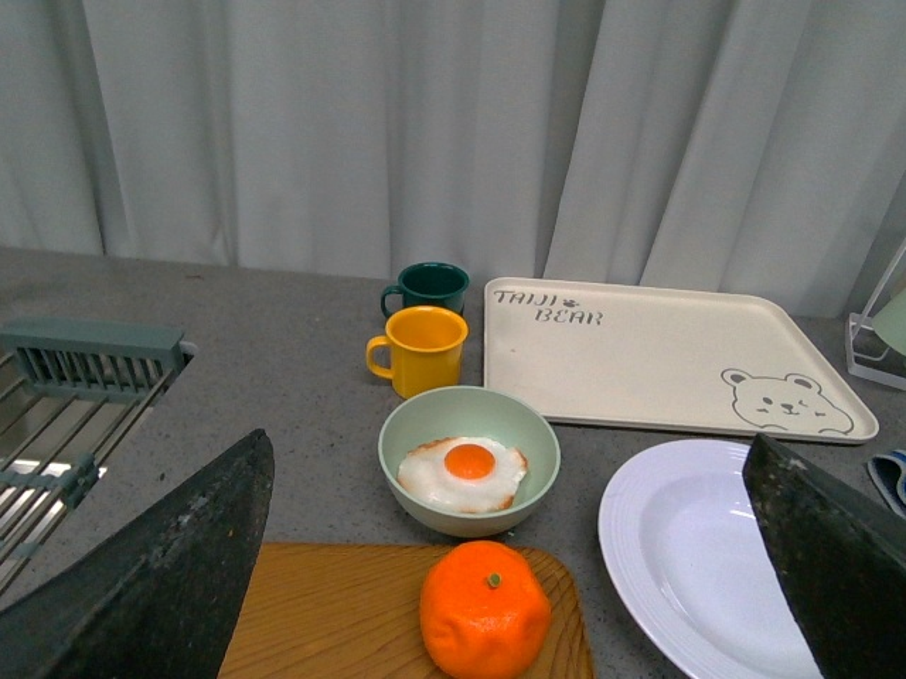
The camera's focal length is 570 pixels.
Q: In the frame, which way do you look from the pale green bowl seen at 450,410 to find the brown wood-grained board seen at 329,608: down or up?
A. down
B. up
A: A
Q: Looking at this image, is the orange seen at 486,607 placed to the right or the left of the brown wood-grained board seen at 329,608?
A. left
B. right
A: B
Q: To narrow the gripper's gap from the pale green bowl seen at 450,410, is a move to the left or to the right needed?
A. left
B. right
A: A
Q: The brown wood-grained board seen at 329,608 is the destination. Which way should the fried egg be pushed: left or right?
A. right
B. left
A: B
